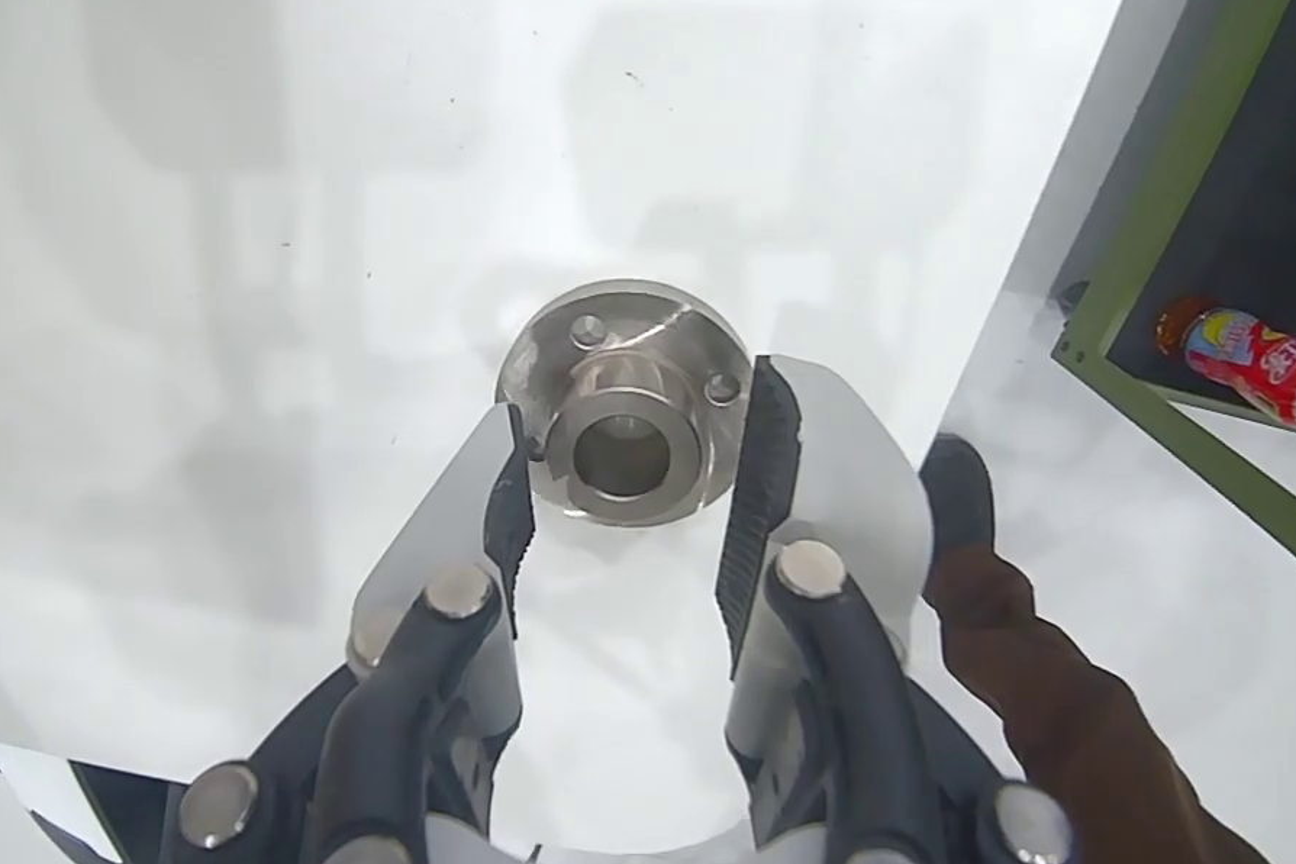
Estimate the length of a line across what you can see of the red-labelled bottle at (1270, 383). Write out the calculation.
Actual size ≈ 6.4 cm
Opposite edges: (1258, 410), (1292, 337)
Apparent size = sqrt((1292 - 1258)^2 + (410 - 337)^2) = 81 px
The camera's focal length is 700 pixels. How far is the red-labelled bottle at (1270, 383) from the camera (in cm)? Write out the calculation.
Depth = focal length * actual size / apparent size = 700 * 6.4 / 81 = 55.3 cm
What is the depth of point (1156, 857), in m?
0.452
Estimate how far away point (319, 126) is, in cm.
12.9
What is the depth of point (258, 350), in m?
0.152
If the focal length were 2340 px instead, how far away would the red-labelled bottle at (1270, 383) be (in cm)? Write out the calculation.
Depth = focal length * actual size / apparent size = 2340 * 6.4 / 81 = 184.9 cm
